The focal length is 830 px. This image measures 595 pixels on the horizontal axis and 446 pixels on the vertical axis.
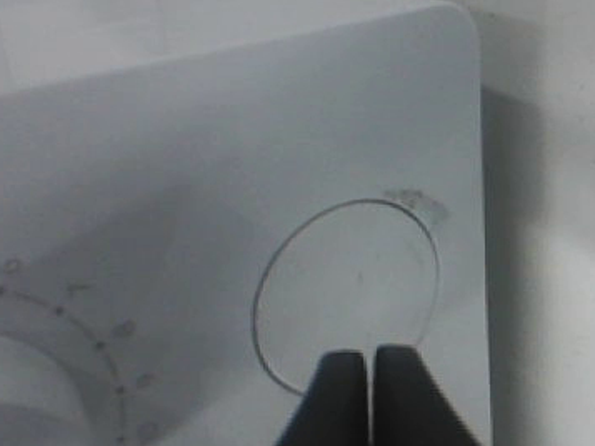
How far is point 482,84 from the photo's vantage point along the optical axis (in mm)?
160

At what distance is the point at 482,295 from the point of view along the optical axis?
5.85 inches

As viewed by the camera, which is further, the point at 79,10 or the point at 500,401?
the point at 500,401

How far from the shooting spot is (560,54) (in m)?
0.14

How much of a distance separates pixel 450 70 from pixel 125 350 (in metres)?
0.07

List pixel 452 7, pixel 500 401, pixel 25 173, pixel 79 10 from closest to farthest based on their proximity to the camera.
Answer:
pixel 25 173 < pixel 452 7 < pixel 79 10 < pixel 500 401

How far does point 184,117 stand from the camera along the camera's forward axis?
113mm

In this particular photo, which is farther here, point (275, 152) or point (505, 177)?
point (505, 177)

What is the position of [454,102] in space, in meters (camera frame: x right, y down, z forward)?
(0.025, -0.019, 0.132)

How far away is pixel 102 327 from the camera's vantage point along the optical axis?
0.386 ft

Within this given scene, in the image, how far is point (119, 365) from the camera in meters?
0.12

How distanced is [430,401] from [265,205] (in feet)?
0.13

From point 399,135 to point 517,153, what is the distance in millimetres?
37

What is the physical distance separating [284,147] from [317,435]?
0.148 ft

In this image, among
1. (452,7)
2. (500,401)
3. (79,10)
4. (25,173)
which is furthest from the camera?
(500,401)

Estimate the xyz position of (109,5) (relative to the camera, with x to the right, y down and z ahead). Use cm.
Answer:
(-3.5, -4.0, 15.7)

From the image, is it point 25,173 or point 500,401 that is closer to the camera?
point 25,173

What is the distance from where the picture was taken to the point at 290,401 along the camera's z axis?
13.7cm

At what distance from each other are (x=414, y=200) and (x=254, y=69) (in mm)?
36

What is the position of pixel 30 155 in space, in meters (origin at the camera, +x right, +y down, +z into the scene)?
(-0.033, -0.008, 0.106)

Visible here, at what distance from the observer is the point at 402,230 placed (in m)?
0.14

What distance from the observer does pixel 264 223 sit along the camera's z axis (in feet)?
0.41

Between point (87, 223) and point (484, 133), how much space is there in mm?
85
